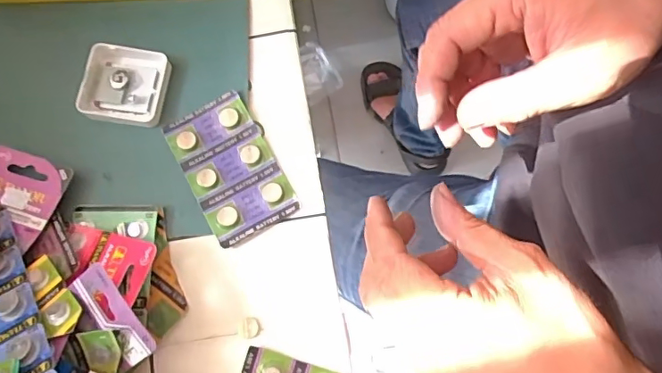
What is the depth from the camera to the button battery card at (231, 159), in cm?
29.7
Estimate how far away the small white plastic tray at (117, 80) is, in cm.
30.7
